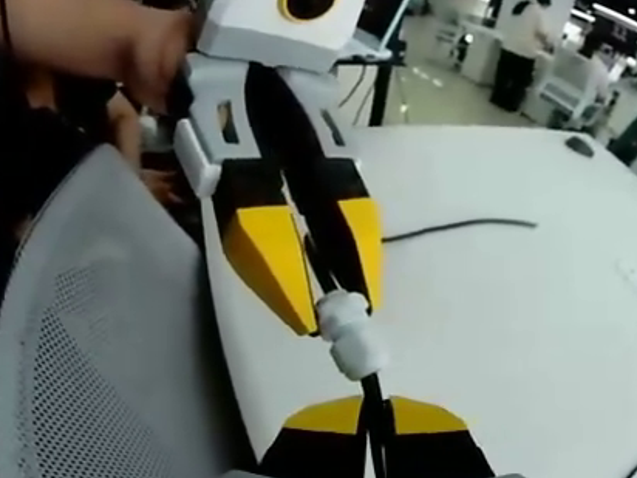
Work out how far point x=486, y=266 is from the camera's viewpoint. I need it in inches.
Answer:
That's 14.6 inches.
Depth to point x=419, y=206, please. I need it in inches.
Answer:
Point x=419, y=206 sits about 17.5 inches away.
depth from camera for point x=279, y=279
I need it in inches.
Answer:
Depth: 4.4 inches.
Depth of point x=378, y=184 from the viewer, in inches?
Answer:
The depth is 18.7 inches.
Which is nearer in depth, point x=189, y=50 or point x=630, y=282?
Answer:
It looks like point x=189, y=50 is nearer.
